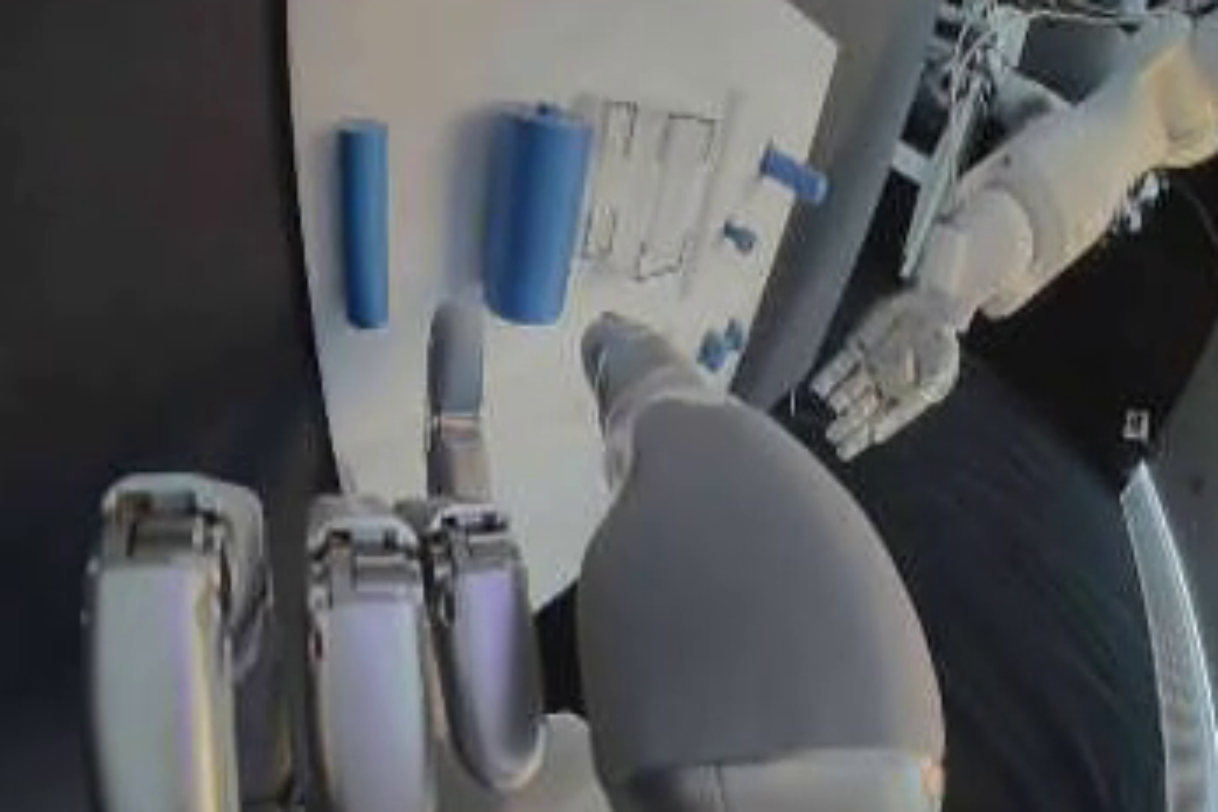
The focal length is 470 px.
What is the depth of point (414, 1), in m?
0.11
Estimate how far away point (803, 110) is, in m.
0.29
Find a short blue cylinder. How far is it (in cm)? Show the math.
Location: (537, 204)
Edges: (492, 210), (579, 220)
Size in pixels = sqrt((579 - 492)^2 + (220 - 210)^2) = 88 px
Actual size ≈ 3.0 cm
Depth = focal length * actual size / size in pixels = 470 * 3.0 / 88 = 16.0 cm
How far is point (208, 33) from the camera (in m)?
0.08
